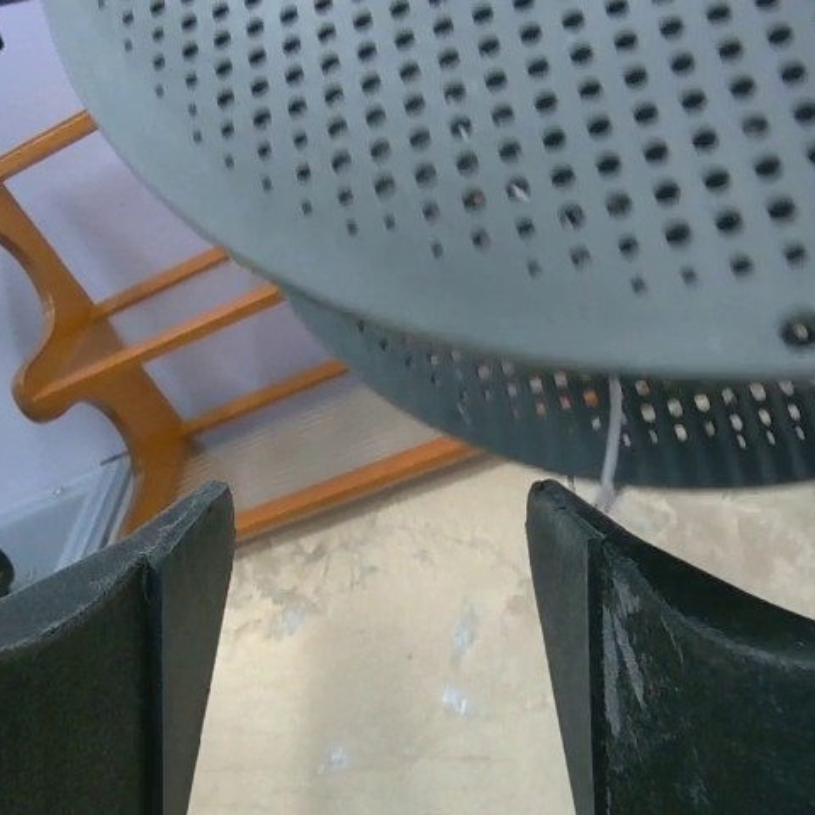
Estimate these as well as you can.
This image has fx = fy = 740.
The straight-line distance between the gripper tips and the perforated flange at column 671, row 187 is 92 millimetres.
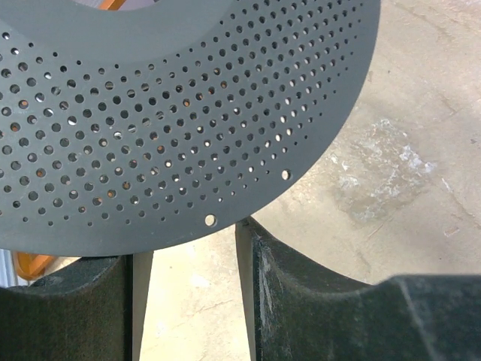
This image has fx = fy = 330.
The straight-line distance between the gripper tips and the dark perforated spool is 73 millimetres.
